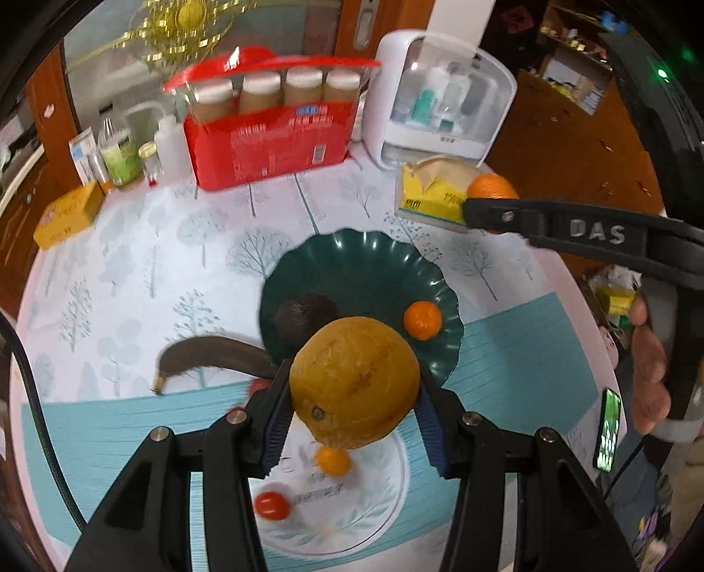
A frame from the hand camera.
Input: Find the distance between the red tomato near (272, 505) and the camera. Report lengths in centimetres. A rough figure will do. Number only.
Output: 19
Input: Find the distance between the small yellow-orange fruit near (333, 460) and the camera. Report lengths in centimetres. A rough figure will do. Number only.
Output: 22
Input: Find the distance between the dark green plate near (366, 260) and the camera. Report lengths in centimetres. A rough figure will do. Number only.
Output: 36
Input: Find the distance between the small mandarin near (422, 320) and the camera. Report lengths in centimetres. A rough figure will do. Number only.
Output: 30
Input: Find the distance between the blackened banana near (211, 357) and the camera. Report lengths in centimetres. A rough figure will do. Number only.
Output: 25
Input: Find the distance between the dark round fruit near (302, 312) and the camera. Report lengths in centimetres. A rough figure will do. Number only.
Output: 25
